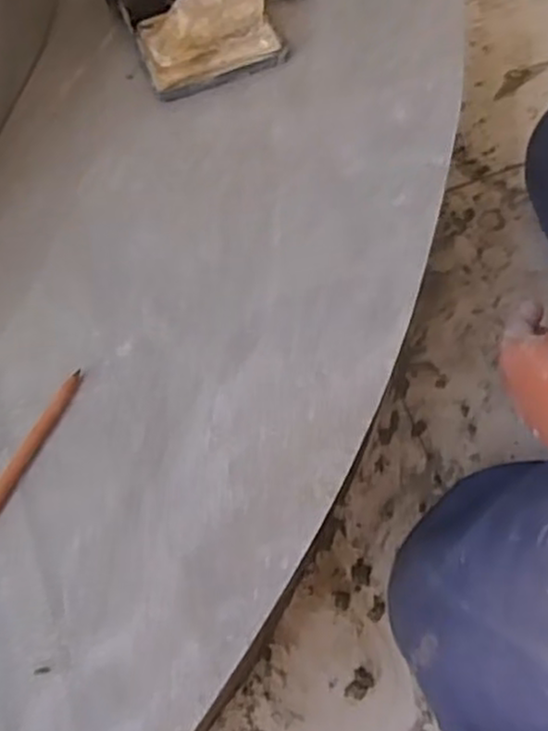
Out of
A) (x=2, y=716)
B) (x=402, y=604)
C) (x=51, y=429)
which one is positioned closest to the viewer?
(x=2, y=716)

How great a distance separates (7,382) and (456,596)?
1.054ft

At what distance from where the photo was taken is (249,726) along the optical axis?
0.57 meters

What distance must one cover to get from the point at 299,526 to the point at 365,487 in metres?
0.21

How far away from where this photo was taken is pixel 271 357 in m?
0.48

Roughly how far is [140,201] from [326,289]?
149 mm

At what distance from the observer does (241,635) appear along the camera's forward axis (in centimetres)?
41.8

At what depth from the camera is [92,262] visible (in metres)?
0.50

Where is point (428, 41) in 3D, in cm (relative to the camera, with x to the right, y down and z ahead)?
(12.0, -25.4, 57.6)

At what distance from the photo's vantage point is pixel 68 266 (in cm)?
50.1

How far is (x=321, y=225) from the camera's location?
0.52 meters

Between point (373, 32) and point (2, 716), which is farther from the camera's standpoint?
point (373, 32)

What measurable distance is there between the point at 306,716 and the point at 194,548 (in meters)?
0.23

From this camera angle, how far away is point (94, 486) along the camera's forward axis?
1.472 ft

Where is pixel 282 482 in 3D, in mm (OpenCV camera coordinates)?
(5, 71, 447)

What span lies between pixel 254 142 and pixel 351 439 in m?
0.24

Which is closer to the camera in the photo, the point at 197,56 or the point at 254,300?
the point at 254,300

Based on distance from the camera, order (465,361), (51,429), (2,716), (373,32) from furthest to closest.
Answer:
(465,361)
(373,32)
(51,429)
(2,716)

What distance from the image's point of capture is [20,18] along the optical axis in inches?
20.97

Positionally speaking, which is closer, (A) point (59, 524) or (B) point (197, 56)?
(A) point (59, 524)

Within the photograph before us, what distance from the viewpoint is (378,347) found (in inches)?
18.90

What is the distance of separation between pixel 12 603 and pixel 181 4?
420mm

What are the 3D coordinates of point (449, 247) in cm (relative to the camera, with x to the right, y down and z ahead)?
(17.1, -11.5, 72.2)
